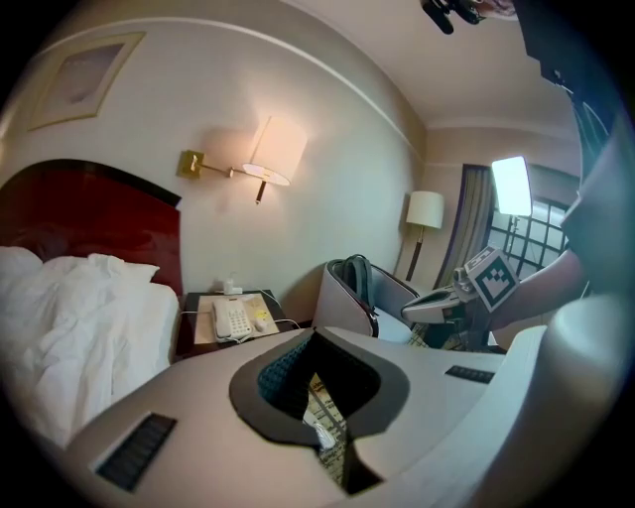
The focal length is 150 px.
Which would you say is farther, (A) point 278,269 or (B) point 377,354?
(A) point 278,269

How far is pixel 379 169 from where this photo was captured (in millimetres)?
1280

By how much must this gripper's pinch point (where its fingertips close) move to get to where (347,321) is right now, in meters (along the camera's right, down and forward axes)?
(0.186, 0.359, 0.690)

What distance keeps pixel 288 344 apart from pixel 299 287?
1093 millimetres

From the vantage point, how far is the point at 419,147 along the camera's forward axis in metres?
1.615

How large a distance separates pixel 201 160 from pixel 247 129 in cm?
29.6

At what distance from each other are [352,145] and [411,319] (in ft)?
4.180

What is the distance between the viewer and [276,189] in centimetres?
84.7

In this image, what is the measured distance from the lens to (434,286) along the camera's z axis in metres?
1.641

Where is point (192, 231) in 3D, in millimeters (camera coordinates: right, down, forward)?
(-634, -96, 664)

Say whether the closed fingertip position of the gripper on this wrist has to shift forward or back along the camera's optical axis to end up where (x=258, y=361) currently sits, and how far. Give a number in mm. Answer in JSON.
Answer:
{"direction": "back", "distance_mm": 46}

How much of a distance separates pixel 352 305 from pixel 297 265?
0.486m

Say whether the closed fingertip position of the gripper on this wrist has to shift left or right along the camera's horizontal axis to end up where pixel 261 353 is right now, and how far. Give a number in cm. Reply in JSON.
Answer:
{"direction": "left", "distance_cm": 3.7}

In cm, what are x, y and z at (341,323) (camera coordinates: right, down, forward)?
(16.9, 44.8, 84.6)

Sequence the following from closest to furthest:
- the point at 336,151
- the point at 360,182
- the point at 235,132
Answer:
the point at 235,132
the point at 336,151
the point at 360,182

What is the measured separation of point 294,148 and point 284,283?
0.852m

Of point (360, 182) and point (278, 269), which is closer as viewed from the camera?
point (278, 269)

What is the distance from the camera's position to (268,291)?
965 mm

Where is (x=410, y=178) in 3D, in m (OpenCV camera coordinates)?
(1.243, -0.929, 1.637)

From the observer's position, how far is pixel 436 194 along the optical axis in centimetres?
132.2

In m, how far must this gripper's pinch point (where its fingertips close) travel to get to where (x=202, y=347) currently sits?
0.620

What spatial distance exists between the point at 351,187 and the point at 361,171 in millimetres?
190

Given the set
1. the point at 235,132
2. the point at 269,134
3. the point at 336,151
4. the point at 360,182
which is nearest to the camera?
the point at 269,134

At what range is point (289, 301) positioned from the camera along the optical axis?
113.6cm

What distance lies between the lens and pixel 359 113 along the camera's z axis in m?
0.986

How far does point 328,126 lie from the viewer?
0.892m
